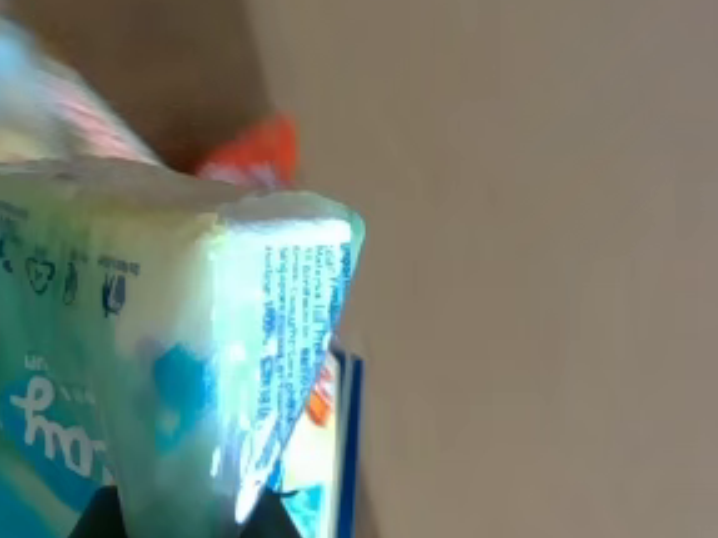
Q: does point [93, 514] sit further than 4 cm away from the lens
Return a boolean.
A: true
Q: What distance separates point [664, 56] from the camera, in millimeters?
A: 345 mm
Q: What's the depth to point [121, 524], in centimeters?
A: 7.9 cm
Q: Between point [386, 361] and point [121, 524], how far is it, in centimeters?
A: 34.9 cm
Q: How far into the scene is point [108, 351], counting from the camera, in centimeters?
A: 7.7 cm
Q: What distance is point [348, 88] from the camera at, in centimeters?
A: 38.0 cm
